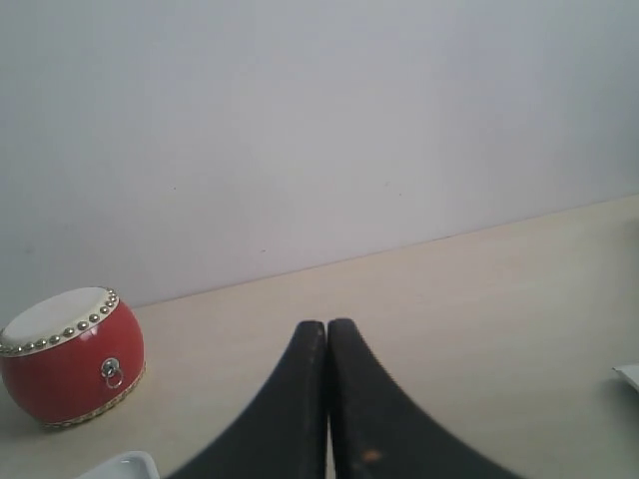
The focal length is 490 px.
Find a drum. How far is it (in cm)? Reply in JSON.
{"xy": [70, 353], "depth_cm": 47.5}
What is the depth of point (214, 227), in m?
0.685
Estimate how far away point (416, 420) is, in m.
0.075
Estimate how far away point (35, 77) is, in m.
0.603
